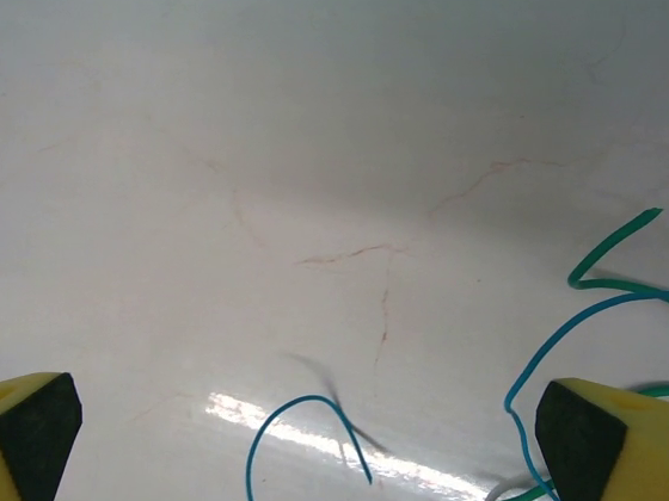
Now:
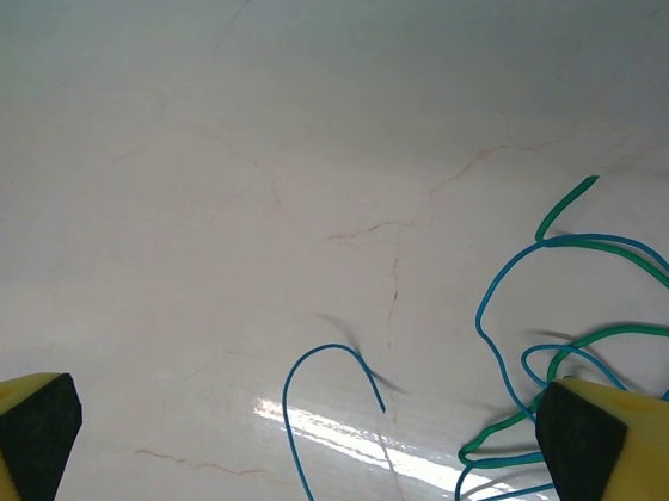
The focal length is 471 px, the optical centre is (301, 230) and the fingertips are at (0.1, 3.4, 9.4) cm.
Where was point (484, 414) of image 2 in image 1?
[491, 485]
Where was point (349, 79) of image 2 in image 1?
[330, 67]
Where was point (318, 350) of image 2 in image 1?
[291, 405]
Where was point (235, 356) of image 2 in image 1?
[184, 400]
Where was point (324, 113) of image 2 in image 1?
[297, 109]
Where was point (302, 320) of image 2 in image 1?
[268, 361]
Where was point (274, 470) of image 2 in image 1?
out of view
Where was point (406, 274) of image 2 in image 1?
[398, 311]
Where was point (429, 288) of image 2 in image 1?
[427, 329]
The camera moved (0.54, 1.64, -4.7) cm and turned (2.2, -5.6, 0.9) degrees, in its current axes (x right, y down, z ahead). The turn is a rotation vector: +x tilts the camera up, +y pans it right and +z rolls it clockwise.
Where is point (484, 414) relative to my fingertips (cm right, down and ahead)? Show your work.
Same point in image 1: (491, 485)
Lens distortion: small
With the camera's turn undone = (491, 485) rotated by (-2.2, 5.6, -0.9) degrees = (557, 518)
Shift in y = 518 - 414 = 104 px
Pixels from centre = 518 - 230 = 288 px
Depth = (focal length × move down - pixels from centre × move ahead) / shift = (471 × 1.64 - 288 × (-4.7)) / 104 = (772.44 - (-1353.6)) / 104 = 2126.04 / 104 = 20.4 cm
Right of the camera ≈ 8.0 cm
Down from the camera ≈ 8.1 cm
From the fingertips = (right, down, depth) - fingertips = (8.0, 8.1, 20.4) - (0.1, 3.4, 9.4) = (7.9, 4.7, 11.0) cm
Between the fingers? no
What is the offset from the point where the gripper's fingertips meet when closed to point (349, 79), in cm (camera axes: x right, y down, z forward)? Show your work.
Same point in image 1: (330, 67)
Lens distortion: small
With the camera's turn undone = (330, 67) rotated by (-2.2, 5.6, -0.9) degrees = (374, 85)
Shift in x = 374 - 349 = 25 px
Pixels from centre = 374 - 301 = 73 px
Depth = (focal length × move right - pixels from centre × move ahead) / shift = (471 × 0.54 - 73 × (-4.7)) / 25 = (254.34 - (-343.1)) / 25 = 597.44 / 25 = 23.9 cm
Right of the camera = (x - centre x) × depth / focal length = (349 - 301) × 23.9 / 471 = 2.4 cm
Down from the camera = (y - centre y) × depth / focal length = (79 - 230) × 23.9 / 471 = -7.7 cm
From the fingertips = (right, down, depth) - fingertips = (2.4, -7.7, 23.9) - (0.1, 3.4, 9.4) = (2.3, -11.1, 14.5) cm
Between the fingers? no
